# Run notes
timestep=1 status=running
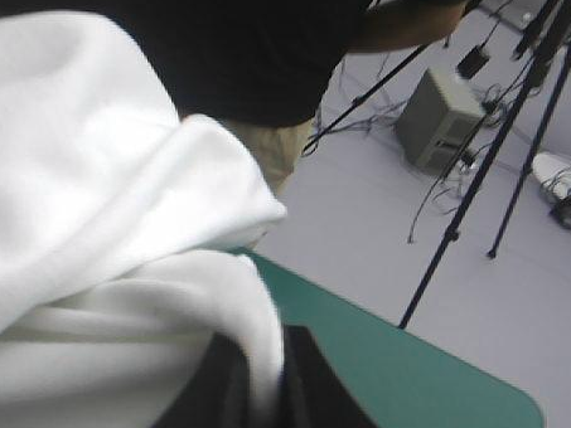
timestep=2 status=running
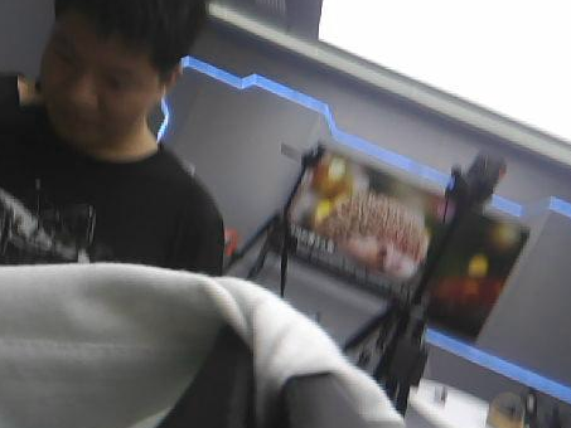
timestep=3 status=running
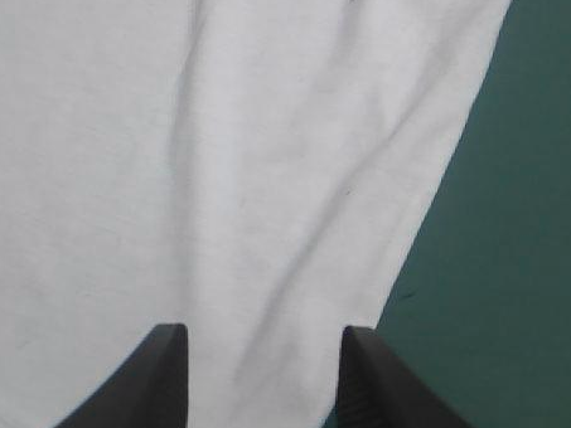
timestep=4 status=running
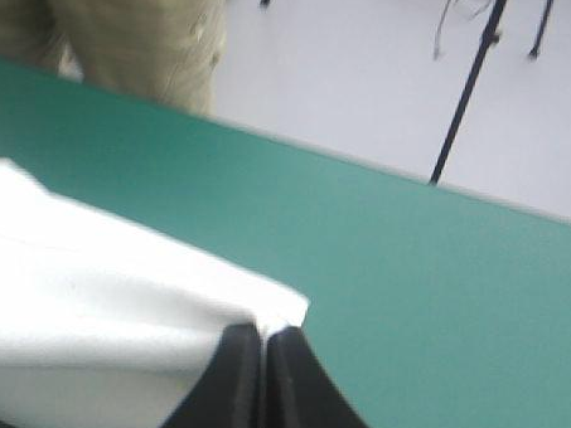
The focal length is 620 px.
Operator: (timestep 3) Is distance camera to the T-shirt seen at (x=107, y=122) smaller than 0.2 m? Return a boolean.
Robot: false
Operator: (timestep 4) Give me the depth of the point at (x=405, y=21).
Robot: Its depth is about 2.10 m.
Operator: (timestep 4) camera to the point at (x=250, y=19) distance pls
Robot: 1.94 m or so.
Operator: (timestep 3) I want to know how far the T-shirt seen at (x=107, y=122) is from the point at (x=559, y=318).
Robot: Around 0.24 m, point to point.
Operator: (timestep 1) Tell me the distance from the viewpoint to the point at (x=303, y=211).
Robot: I'd estimate 2.28 m.
